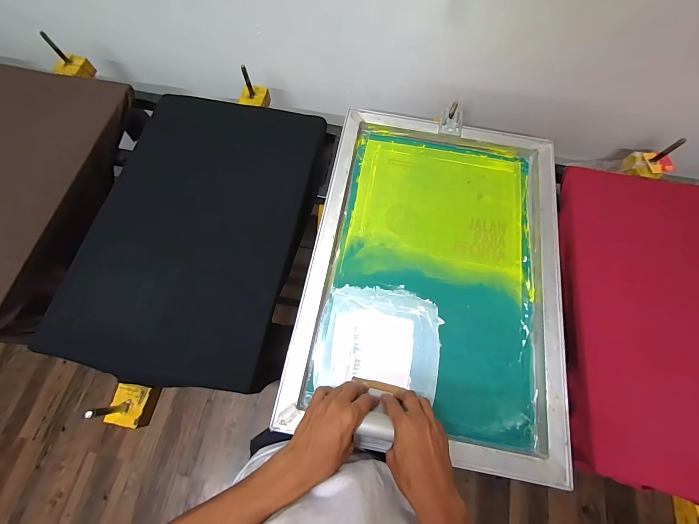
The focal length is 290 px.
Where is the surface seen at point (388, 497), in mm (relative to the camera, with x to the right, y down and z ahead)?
(44, 270, 338)

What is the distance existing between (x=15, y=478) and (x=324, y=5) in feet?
6.56

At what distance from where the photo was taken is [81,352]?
520mm

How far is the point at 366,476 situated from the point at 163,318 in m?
0.44

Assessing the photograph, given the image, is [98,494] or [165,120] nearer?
[165,120]

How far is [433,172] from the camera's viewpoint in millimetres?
656

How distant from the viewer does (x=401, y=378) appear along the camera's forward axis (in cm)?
51.0

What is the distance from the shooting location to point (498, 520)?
1.14 m

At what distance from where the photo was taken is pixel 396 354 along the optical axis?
1.719 ft

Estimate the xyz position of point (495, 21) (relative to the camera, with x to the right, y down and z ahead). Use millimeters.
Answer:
(366, -603, 739)

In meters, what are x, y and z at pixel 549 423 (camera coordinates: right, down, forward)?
(0.322, 0.260, 0.475)

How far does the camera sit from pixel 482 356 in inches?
20.75

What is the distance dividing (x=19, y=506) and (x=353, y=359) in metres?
1.61

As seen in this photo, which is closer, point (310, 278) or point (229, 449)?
point (310, 278)

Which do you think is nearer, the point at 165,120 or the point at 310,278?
the point at 310,278

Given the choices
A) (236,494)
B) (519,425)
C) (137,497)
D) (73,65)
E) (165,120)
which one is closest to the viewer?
(236,494)

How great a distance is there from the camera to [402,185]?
2.108 feet

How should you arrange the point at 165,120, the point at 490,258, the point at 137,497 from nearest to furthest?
the point at 490,258 < the point at 165,120 < the point at 137,497

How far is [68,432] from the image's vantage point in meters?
1.21

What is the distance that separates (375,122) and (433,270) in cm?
36.6

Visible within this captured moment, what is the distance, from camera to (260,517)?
0.31 meters

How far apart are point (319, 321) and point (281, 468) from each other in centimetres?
24.3

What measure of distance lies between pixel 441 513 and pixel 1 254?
1173mm
